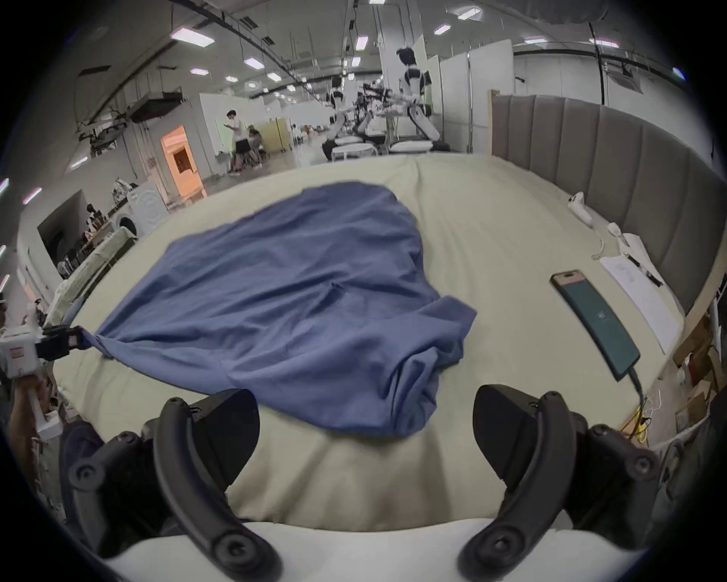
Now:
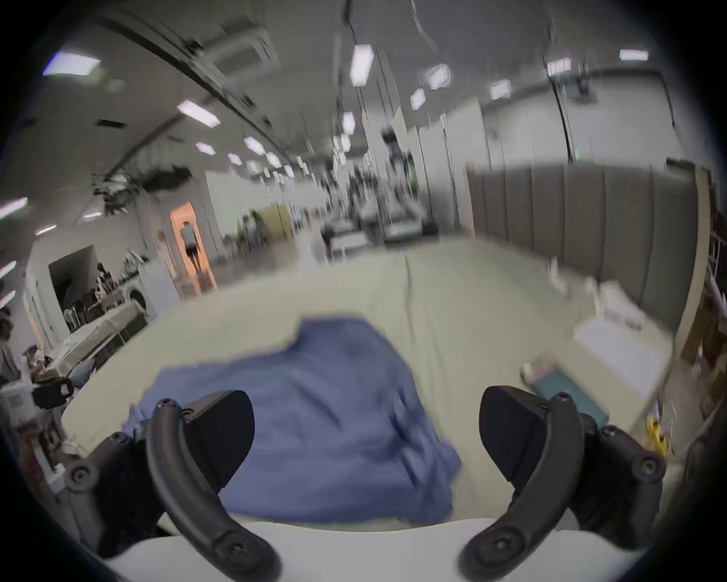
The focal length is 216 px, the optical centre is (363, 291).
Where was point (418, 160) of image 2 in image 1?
[436, 87]
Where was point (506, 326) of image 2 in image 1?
[531, 232]
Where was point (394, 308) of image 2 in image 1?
[402, 198]
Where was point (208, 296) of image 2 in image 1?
[197, 204]
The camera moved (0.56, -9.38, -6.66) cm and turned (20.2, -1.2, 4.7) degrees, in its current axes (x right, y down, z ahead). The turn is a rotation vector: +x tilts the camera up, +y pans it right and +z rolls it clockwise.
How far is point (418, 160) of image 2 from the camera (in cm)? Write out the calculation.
Match in image 1: (436, 87)
Lens distortion: too large to triangulate
Depth ≈ 389.1 cm
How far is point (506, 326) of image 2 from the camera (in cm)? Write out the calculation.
Match in image 1: (531, 232)
Lens distortion: too large to triangulate
Depth ≈ 39.1 cm
